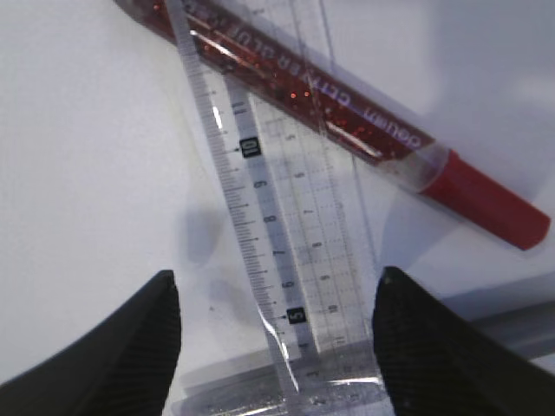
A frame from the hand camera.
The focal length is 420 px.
So is the red glue pen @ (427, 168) closer to the fingertips, or the ruler?
Answer: The ruler
